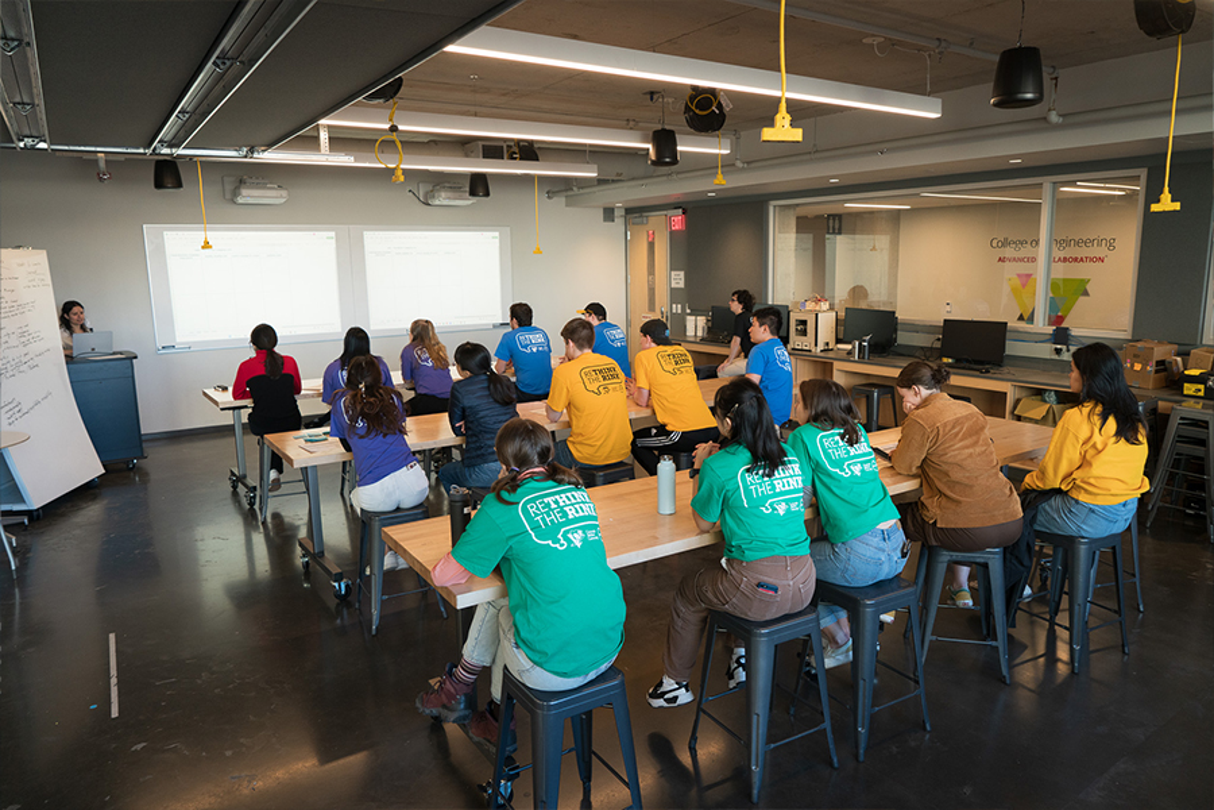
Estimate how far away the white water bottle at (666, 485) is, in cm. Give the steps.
Opposite edges: (665, 454), (666, 515)
Real size ≈ 22.8 cm
Size in the image = √((666 − 665)² + (515 − 454)²) = 61 px
Focal length ≈ 760 px
Depth = focal length × real size ÷ size in the image = 760 × 22.8 ÷ 61 = 284.1 cm
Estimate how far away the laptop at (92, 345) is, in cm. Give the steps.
Opposite edges: (72, 345), (112, 341)
Real size ≈ 34.5 cm
Size in the image = √((112 − 72)² + (345 − 341)²) = 40 px
Depth = focal length × real size ÷ size in the image = 760 × 34.5 ÷ 40 = 655.5 cm
